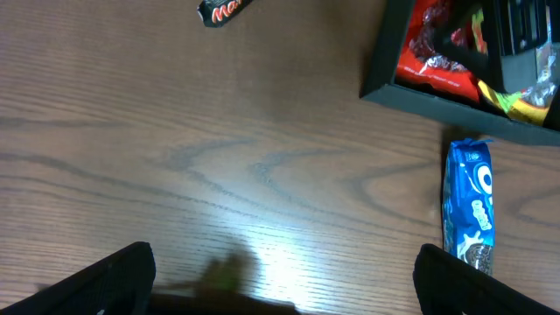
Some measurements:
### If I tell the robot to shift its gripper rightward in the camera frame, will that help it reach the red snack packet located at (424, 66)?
yes

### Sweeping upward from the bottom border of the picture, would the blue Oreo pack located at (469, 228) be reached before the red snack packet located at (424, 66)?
yes

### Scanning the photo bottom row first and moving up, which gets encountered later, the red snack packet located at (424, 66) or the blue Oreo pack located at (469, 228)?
the red snack packet

